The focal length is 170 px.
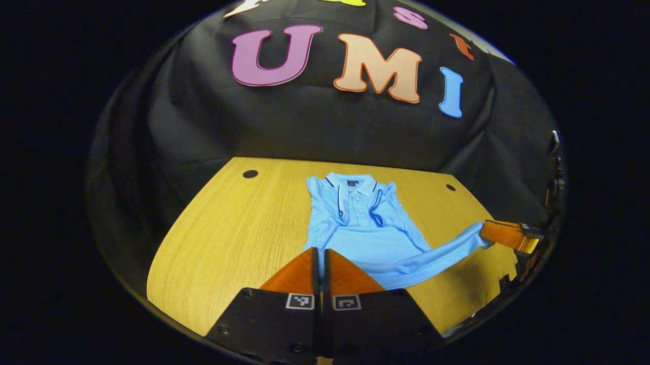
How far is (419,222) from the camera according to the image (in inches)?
14.58

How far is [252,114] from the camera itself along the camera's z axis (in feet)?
1.555

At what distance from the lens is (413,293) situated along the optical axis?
0.644 feet

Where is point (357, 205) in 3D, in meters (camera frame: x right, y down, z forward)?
(0.085, 0.058, 0.406)

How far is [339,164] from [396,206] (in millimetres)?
308

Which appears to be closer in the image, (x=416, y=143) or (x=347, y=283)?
(x=347, y=283)

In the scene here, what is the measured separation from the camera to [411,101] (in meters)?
0.461

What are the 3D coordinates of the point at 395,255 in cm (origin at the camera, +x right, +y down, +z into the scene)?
(14.4, 16.3, 28.1)

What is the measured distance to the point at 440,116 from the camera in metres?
0.489

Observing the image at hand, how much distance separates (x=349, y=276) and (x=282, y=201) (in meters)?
0.339

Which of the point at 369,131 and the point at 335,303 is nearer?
the point at 335,303

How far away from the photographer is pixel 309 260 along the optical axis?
116 millimetres

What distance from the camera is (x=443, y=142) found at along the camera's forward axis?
0.567 metres

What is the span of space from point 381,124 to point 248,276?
63.0 cm

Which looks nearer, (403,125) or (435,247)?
(435,247)

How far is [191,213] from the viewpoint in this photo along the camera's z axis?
12.27 inches

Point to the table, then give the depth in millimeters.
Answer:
(228, 238), 282 millimeters

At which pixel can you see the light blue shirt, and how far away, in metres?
(363,228), 0.339 metres

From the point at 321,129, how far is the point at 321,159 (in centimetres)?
14.2
